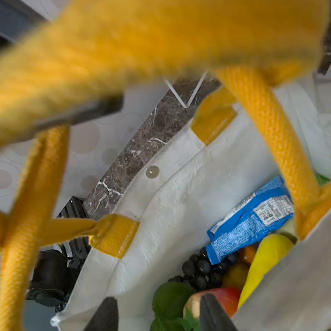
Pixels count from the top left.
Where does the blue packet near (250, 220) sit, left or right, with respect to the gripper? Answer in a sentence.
Compared with the jaws, the blue packet near (250, 220) is off to the right.
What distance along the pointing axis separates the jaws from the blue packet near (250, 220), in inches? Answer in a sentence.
The along-axis distance from the fingertips to the blue packet near (250, 220) works out to 6.0 inches.
